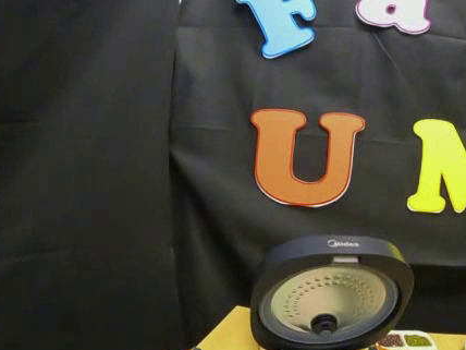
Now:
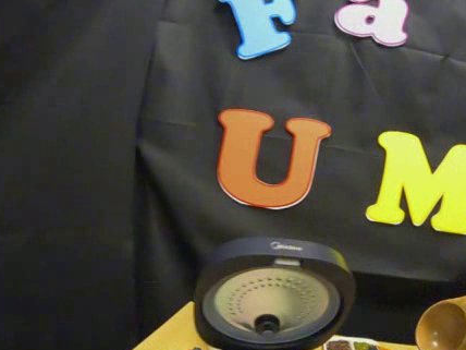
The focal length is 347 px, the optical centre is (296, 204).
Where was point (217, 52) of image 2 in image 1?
[241, 53]
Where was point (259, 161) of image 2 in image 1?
[296, 160]
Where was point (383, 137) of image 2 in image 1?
[418, 126]
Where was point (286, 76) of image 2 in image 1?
[314, 72]
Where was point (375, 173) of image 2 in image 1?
[413, 163]
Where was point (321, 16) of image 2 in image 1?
[342, 10]
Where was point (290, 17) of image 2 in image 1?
[310, 13]
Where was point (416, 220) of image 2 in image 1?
[457, 207]
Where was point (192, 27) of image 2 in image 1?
[212, 30]
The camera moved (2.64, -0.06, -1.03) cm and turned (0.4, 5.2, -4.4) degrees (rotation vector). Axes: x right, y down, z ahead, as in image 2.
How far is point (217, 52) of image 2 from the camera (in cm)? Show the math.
Match in image 1: (241, 53)
Lens distortion: too large to triangulate
Estimated depth ≈ 93.5 cm
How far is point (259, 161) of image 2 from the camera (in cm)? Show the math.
Match in image 1: (296, 160)
Lens distortion: too large to triangulate
Estimated depth ≈ 95.3 cm
